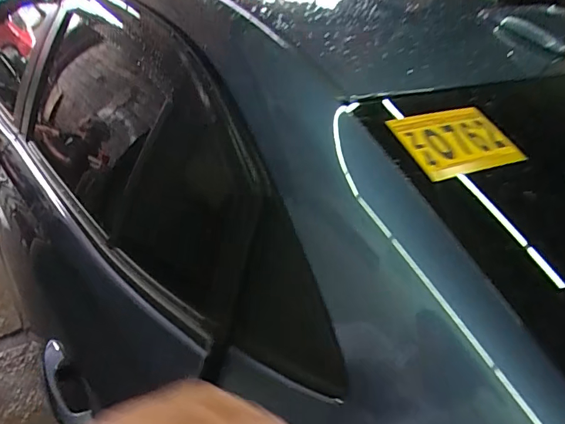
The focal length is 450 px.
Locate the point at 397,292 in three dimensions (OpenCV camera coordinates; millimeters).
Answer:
(205, 144, 795)

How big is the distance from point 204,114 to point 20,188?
672 mm

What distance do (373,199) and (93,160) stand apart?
1.104 metres

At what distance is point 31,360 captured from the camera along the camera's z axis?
1.748 m

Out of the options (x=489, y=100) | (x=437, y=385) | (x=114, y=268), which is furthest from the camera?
(x=437, y=385)

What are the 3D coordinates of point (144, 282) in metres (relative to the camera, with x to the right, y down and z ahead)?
(-0.190, 0.097, 0.615)

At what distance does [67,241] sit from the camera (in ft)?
2.763

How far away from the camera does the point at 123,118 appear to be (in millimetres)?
1605

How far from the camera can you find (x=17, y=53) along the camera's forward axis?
2.362m

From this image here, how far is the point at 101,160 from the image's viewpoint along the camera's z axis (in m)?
1.340

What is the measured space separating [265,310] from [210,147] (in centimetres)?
45.0

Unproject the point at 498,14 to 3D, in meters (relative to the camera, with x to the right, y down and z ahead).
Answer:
(0.420, -0.382, 0.864)

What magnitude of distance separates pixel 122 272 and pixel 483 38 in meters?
0.772

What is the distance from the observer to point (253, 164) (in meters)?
0.705

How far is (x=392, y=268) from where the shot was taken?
0.770 m

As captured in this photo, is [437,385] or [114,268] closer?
[114,268]

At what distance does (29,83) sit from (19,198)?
31.0cm

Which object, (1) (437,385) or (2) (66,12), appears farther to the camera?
(2) (66,12)

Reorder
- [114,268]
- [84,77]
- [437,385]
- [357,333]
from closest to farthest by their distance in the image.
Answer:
1. [114,268]
2. [437,385]
3. [357,333]
4. [84,77]

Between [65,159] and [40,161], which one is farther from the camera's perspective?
[65,159]

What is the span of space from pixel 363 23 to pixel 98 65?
1.532m

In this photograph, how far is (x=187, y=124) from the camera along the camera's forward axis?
2.374 feet

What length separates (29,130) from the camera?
1.100 meters
